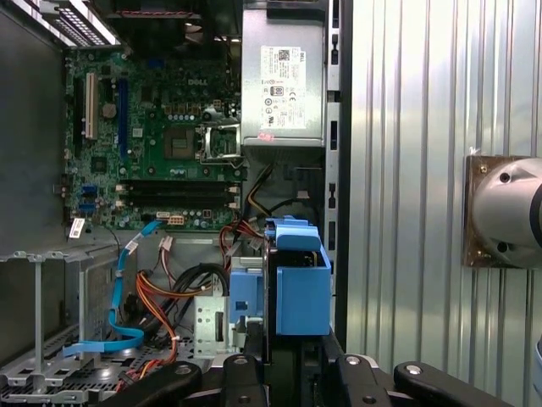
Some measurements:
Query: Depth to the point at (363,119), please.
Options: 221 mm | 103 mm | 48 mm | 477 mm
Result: 477 mm
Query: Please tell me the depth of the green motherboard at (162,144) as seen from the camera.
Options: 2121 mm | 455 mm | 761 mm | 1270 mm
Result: 455 mm
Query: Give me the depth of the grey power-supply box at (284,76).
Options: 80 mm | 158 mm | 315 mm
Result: 315 mm
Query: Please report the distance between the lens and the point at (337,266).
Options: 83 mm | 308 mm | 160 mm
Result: 308 mm
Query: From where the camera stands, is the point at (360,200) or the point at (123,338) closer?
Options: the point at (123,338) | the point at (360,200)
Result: the point at (123,338)
